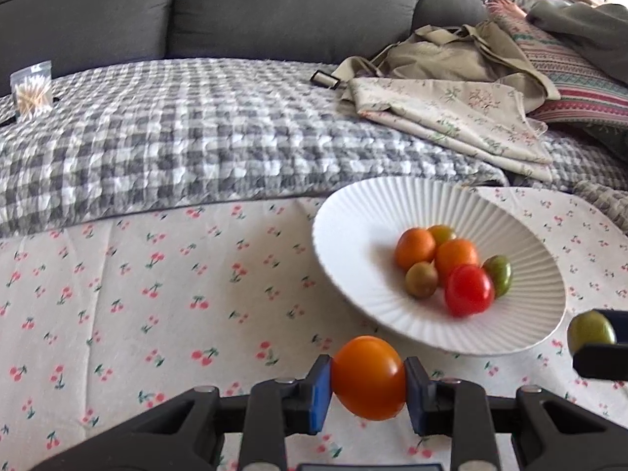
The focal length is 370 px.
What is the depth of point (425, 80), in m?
0.571
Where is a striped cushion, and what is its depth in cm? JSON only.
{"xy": [591, 98], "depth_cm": 56.6}
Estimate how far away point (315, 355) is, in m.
0.236
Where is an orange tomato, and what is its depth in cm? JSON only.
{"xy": [367, 370], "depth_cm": 13.7}
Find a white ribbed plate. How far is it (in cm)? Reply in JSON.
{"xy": [358, 227], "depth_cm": 30.9}
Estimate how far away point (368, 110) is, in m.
0.416
